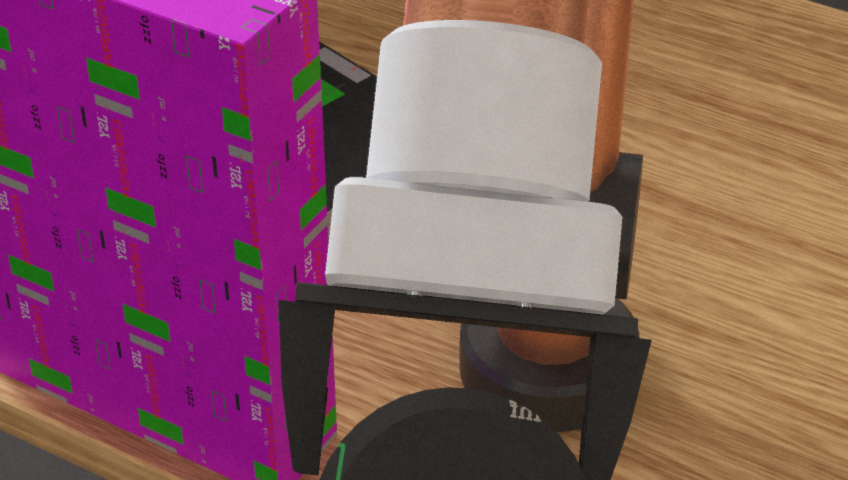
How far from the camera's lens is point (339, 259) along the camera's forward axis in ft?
1.801

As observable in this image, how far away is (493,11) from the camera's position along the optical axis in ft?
1.820

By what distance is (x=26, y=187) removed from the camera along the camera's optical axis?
90.7cm

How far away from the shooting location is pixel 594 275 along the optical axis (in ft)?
1.802

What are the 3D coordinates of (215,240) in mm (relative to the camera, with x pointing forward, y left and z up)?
(851, 99, 0)

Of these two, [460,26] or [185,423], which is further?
[185,423]

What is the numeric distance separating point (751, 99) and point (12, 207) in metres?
0.538

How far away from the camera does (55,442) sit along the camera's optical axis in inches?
39.65

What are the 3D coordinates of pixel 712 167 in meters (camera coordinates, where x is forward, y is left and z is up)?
(1.171, -0.188, 0.047)

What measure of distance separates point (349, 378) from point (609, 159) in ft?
0.694

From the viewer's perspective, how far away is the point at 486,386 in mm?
983

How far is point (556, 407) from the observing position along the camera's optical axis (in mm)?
972

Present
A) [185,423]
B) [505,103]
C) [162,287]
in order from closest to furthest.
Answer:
1. [505,103]
2. [162,287]
3. [185,423]

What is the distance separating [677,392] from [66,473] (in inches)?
37.22

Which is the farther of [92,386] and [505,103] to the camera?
[92,386]

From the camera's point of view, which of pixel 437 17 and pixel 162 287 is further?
pixel 162 287

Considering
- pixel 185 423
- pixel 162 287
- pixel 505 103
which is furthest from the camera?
pixel 185 423

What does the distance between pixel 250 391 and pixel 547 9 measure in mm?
399

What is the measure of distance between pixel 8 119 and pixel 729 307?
1.442 ft

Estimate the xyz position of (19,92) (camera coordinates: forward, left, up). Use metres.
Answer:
(0.865, 0.195, 0.071)

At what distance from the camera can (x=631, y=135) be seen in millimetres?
1198

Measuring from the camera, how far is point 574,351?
977mm

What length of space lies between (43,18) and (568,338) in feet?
1.082
